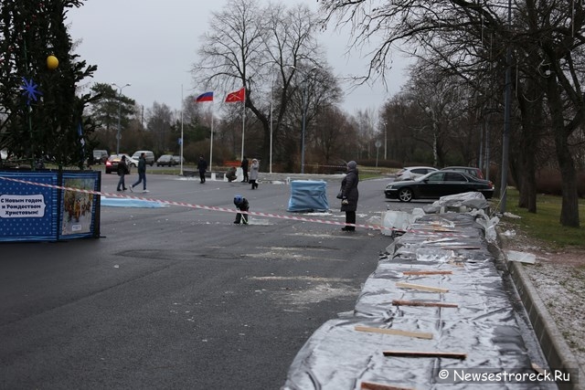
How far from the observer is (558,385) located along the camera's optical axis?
163 inches

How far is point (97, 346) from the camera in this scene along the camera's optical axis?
18.1ft

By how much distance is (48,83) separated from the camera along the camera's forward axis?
1234cm

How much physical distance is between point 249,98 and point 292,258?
54.3m

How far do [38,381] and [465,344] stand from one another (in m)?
3.31

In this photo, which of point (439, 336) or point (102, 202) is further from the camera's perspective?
point (102, 202)

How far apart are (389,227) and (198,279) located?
22.3ft

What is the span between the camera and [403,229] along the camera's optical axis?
47.2 feet

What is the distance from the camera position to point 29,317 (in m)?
6.50

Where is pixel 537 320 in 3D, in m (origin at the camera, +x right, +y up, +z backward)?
(2.55, -1.30, -6.25)

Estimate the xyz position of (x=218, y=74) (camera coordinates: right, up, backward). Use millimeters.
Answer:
(-7738, 12689, -63188)

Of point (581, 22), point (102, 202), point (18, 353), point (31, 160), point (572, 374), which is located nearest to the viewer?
point (572, 374)

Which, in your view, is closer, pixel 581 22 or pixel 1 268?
pixel 1 268

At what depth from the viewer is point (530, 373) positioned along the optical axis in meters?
4.09

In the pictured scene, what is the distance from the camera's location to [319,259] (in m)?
10.9

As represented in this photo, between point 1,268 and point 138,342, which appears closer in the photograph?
point 138,342

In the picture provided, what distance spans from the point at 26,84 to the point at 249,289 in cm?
713

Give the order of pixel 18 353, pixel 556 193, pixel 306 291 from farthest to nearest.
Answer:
pixel 556 193 > pixel 306 291 > pixel 18 353

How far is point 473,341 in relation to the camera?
4.77 meters

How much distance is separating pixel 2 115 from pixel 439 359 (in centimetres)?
1272

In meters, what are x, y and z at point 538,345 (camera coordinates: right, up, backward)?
(2.35, -1.44, -5.73)

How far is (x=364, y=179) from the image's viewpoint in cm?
5806

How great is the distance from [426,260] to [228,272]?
3089 mm
